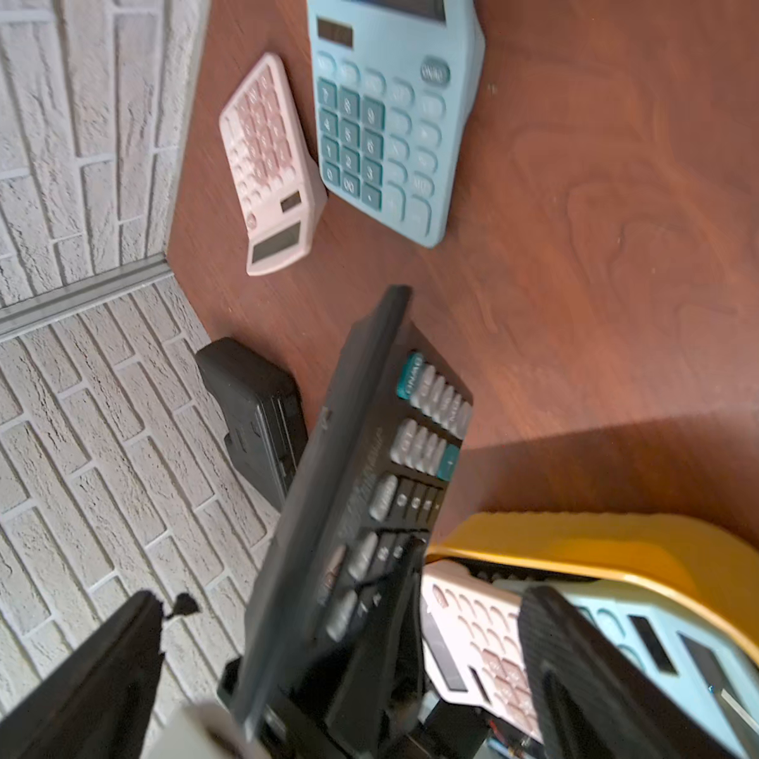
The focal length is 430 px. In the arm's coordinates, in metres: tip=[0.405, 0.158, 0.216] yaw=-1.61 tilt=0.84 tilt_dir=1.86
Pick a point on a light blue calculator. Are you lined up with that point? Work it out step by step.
Light blue calculator: at (397, 54)
Where the gripper would land if it went straight down: (666, 282)
Error right in the picture ≈ -0.153 m
Error up in the picture ≈ 0.074 m
Picture right, in the arm's axes = (cos(yaw), sin(yaw)) = (cos(-1.61), sin(-1.61)) = (-0.039, -0.999)
Picture up, in the arm's axes = (-sin(yaw), cos(yaw)) = (0.999, -0.039)
Move = error right × picture right + error up × picture up = -0.153 × (-0.039, -0.999) + 0.074 × (0.999, -0.039) = (0.080, 0.150) m
New position = tip + move = (0.405, 0.158) + (0.080, 0.150) = (0.485, 0.308) m
Length of the move = √(0.080² + 0.150²) = 0.170 m
Lined up (within 0.02 m)? 0.170 ≥ 0.02, so no
